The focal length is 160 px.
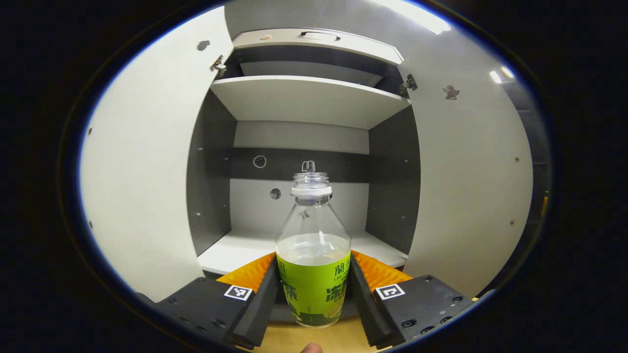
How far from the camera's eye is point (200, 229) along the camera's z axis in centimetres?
27.4

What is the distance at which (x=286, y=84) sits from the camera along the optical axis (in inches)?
11.16

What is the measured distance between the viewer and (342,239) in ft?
0.372

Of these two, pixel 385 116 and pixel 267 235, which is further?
pixel 267 235

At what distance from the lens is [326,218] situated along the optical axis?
11.7cm

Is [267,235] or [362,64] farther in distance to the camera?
[267,235]

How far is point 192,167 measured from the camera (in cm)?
24.9

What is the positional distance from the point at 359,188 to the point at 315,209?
1.523 ft

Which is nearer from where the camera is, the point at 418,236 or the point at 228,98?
the point at 418,236

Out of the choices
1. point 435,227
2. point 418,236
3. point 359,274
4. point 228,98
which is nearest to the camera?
point 359,274

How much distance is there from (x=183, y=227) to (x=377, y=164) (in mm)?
568

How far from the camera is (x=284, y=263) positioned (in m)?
0.106

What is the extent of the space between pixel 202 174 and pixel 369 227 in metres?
0.552

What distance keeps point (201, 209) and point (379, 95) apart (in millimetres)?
522

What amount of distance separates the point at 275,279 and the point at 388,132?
1.635ft

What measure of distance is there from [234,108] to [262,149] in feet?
0.618

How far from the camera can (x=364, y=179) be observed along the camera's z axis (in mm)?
557

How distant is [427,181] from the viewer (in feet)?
0.877

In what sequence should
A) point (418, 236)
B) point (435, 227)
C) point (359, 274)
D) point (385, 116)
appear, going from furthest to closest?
1. point (385, 116)
2. point (418, 236)
3. point (435, 227)
4. point (359, 274)

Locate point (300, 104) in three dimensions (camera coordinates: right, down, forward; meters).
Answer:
(-0.036, -0.232, 0.386)

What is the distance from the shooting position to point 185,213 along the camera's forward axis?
205mm

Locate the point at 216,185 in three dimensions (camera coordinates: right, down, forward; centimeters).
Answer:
(-26.8, 2.2, 37.4)

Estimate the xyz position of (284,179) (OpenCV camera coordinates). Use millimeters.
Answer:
(-96, 3, 515)
